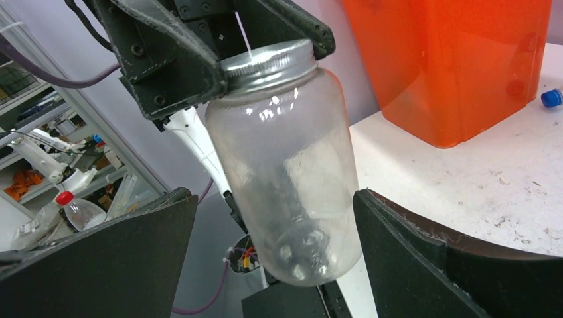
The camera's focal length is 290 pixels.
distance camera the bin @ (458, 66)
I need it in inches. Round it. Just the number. 18
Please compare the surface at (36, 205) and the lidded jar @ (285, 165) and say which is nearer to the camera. lidded jar @ (285, 165)
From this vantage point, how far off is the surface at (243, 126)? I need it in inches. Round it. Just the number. 5
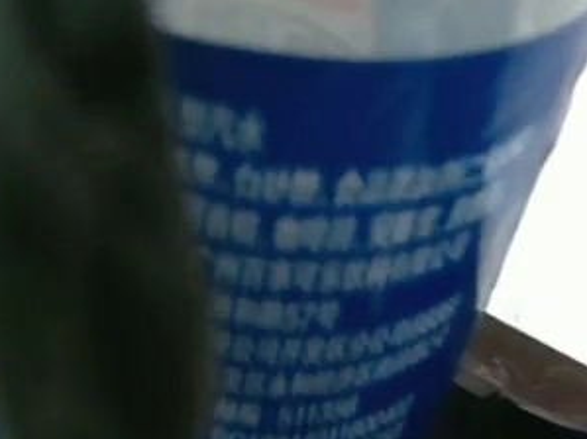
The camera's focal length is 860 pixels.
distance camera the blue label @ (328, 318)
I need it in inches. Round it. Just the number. 3
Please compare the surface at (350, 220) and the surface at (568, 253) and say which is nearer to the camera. surface at (350, 220)
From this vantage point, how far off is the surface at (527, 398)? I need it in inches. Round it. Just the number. 3
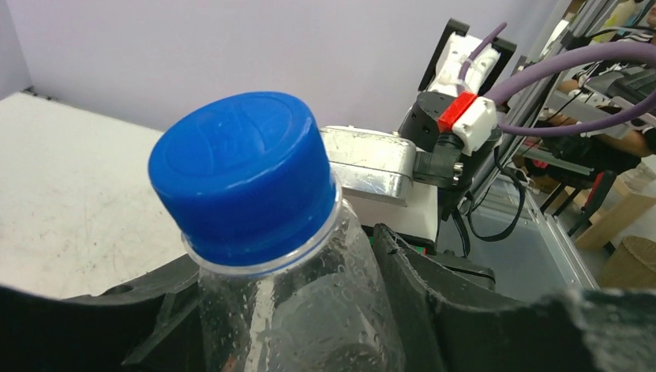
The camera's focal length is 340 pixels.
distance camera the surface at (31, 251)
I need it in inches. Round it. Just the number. 19
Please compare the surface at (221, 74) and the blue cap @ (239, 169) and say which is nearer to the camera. blue cap @ (239, 169)
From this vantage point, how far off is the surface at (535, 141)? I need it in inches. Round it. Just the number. 49
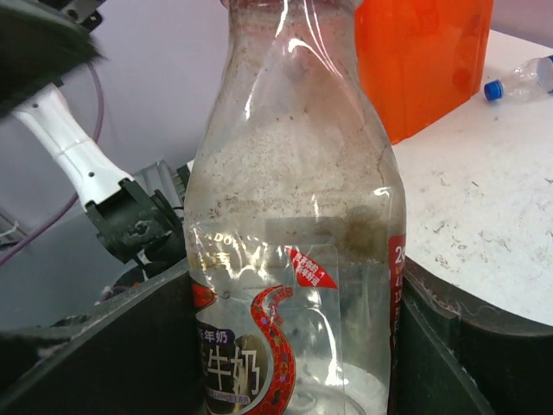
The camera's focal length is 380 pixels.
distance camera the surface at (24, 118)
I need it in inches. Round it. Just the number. 19
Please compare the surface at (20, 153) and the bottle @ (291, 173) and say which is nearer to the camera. bottle @ (291, 173)
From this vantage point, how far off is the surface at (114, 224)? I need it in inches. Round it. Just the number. 18
